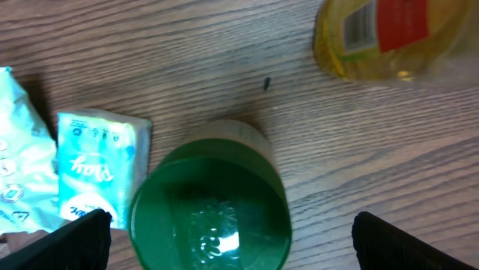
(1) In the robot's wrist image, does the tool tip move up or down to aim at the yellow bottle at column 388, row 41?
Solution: up
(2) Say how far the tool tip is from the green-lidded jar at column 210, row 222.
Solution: approximately 1.0 cm
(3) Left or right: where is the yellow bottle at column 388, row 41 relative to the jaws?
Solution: right
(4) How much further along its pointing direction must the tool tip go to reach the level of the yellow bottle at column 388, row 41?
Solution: approximately 1.6 cm
